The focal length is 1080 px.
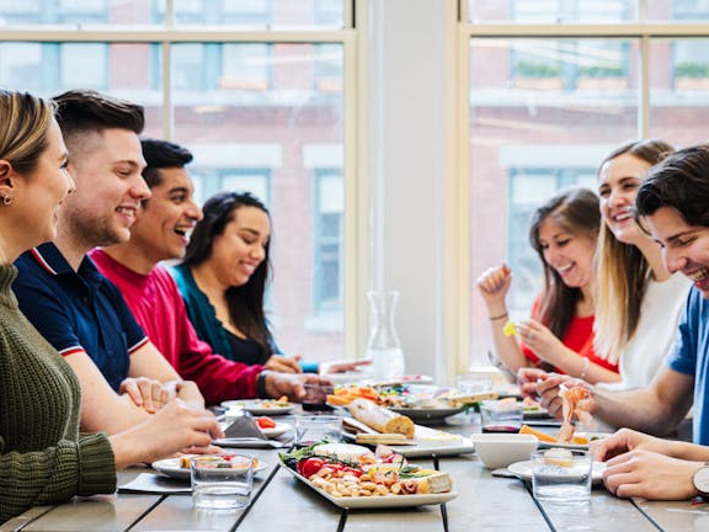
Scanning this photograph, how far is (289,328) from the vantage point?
4.69m

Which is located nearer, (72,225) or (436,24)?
(72,225)

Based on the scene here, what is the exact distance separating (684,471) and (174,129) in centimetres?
335

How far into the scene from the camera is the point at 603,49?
453 cm

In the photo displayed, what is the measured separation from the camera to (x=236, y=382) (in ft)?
11.3

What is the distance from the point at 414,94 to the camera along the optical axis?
4.36m

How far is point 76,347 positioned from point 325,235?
2.43 metres

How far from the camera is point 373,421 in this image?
2229mm

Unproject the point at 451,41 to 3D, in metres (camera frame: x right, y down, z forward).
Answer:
(0.40, -0.92, 4.44)

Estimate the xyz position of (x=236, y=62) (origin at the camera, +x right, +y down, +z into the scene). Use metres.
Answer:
(-0.50, -0.87, 4.63)

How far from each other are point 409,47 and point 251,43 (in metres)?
0.70

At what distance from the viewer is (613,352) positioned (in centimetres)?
330

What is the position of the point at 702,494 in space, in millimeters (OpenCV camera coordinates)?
(536, 352, 1653)

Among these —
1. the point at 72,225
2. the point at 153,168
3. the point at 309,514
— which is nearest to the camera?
the point at 309,514

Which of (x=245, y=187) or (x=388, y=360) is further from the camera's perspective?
(x=245, y=187)

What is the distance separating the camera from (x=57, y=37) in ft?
15.1

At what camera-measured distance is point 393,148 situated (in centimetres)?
435

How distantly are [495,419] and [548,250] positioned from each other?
1644 mm

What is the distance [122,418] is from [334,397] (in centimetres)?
65

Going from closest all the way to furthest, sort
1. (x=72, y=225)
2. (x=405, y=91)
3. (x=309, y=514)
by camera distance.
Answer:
(x=309, y=514), (x=72, y=225), (x=405, y=91)

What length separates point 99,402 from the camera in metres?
2.25

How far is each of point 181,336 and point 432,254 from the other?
4.01ft

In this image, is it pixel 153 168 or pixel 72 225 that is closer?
pixel 72 225
